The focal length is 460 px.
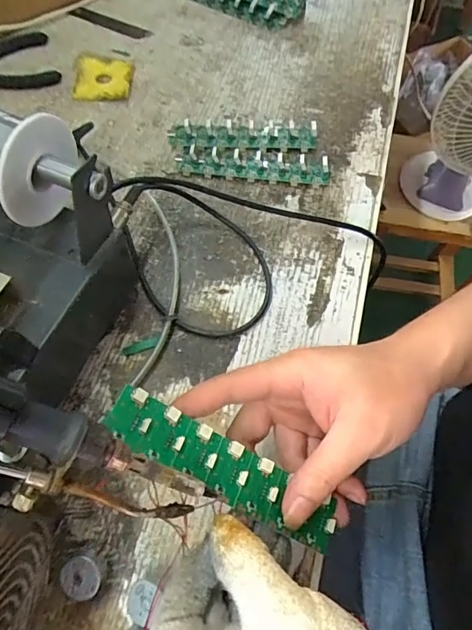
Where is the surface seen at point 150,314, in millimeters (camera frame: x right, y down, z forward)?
(-66, -1, 355)

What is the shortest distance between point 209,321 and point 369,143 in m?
0.241

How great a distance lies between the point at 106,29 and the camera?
0.495 m

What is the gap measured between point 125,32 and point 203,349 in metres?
0.375

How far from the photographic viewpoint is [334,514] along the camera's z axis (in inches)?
10.25

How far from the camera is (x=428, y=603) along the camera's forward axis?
36.0 cm

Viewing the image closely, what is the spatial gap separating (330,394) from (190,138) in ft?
0.946

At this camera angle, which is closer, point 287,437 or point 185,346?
point 287,437

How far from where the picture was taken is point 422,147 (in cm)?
84.6

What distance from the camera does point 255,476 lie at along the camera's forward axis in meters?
0.250

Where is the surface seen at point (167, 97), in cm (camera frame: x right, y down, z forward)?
(-6.8, -21.6, 45.6)

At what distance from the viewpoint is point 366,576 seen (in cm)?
42.9

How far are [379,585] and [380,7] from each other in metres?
0.621

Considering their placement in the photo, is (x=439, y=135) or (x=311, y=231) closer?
(x=311, y=231)

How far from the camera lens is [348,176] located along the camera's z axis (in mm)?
422

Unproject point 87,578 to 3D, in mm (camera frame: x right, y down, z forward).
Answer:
(-84, 149, 260)

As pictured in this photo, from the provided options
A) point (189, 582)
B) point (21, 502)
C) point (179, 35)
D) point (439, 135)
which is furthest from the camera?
point (439, 135)

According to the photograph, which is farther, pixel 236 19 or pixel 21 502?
pixel 236 19

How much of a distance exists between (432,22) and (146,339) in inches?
50.60

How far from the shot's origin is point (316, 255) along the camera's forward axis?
386 millimetres

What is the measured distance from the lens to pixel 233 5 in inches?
20.32

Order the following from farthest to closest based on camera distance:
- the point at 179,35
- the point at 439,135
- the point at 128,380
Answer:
the point at 439,135, the point at 179,35, the point at 128,380

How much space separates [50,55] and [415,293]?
2.862 ft
